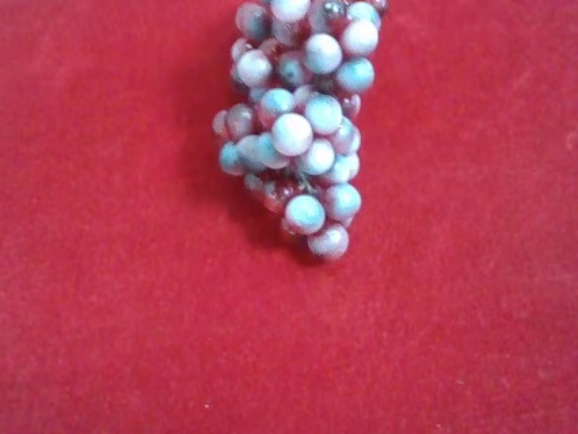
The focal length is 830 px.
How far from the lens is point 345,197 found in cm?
39.3

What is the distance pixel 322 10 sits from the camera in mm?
385

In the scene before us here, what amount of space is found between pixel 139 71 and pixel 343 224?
162 mm

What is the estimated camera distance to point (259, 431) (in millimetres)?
367

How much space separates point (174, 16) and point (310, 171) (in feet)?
0.592

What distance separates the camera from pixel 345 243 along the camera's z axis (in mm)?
400

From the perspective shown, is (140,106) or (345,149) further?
(140,106)

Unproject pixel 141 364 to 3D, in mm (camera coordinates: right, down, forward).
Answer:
(-68, 68, 383)

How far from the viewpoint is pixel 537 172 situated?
444 millimetres

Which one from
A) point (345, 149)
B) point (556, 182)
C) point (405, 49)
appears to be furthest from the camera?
point (405, 49)

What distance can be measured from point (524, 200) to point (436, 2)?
0.487 feet

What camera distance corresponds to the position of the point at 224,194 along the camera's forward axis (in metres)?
0.433

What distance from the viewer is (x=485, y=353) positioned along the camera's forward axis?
38.9 cm

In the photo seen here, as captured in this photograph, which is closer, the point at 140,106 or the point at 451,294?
the point at 451,294

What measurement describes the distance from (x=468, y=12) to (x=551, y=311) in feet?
0.654

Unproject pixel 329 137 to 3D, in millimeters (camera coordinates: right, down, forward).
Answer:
(18, -37, 380)

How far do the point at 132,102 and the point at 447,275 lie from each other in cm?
19.9

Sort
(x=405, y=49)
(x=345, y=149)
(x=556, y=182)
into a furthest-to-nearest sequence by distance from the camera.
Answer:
1. (x=405, y=49)
2. (x=556, y=182)
3. (x=345, y=149)

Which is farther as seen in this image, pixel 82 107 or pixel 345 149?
pixel 82 107

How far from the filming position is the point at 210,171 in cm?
44.1

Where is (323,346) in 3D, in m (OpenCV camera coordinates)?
(0.016, 0.060, 0.389)

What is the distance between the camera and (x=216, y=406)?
37.3cm

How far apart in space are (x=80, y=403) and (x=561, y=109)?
0.298 metres
